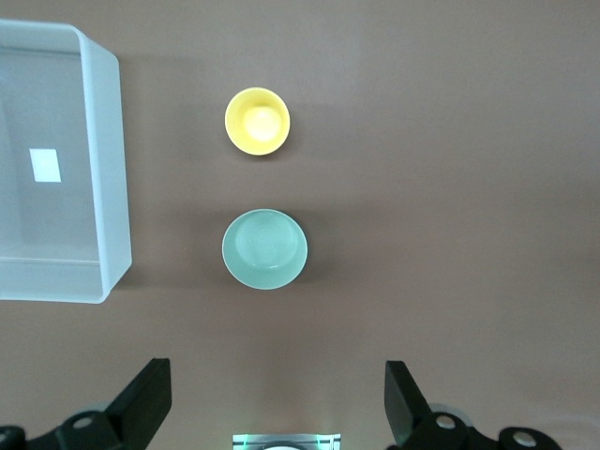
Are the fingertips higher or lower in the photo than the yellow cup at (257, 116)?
Lower
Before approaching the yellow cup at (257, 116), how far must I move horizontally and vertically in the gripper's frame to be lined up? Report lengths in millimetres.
Left 52 mm and up 186 mm
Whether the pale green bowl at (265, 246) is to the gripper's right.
No
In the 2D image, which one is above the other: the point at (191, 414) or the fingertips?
The fingertips
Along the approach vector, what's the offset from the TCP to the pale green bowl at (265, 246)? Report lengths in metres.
About 0.396 m
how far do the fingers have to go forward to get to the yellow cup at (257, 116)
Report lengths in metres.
About 0.348 m
